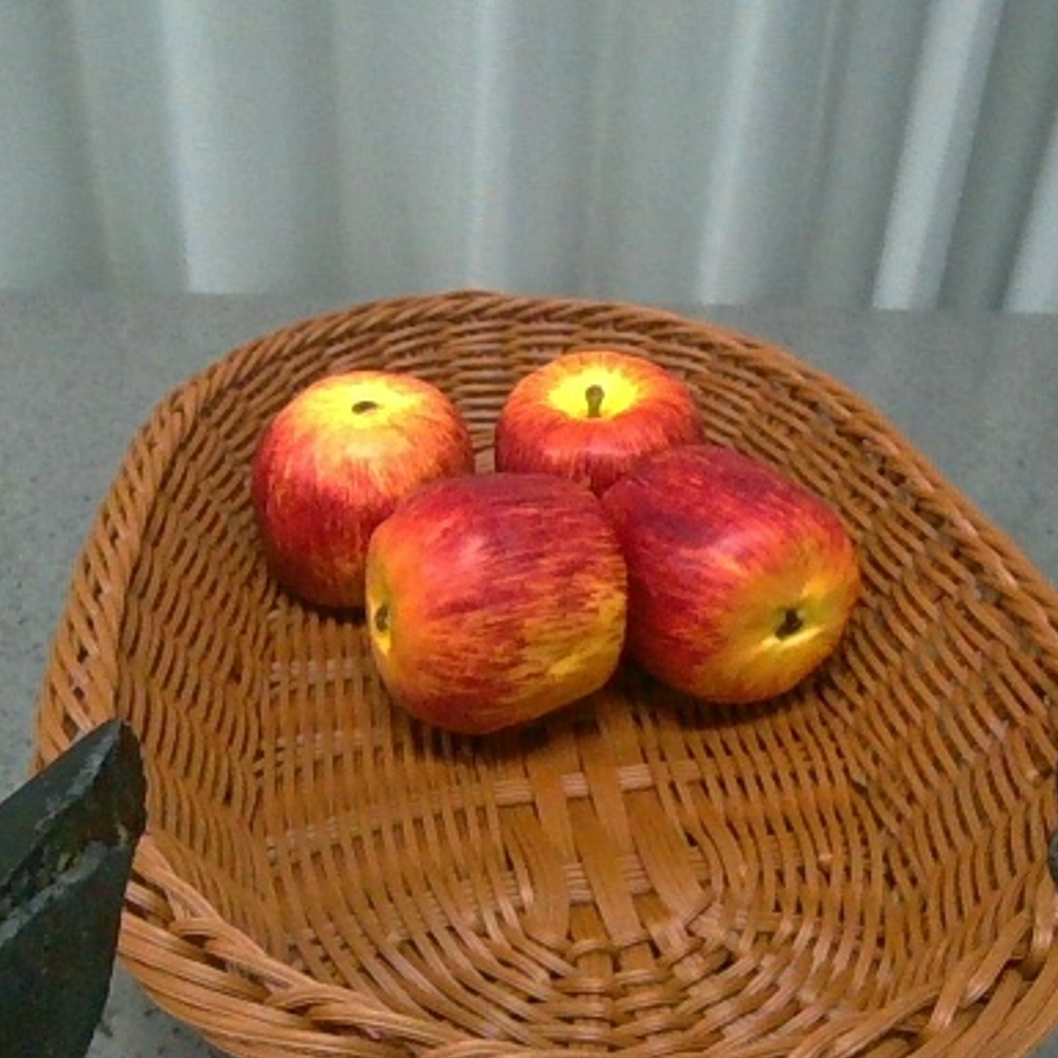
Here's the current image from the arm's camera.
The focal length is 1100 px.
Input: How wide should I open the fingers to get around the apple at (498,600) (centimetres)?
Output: I'd estimate 6.6 centimetres.
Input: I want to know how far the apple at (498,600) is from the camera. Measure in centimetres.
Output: The depth is 26.4 centimetres.
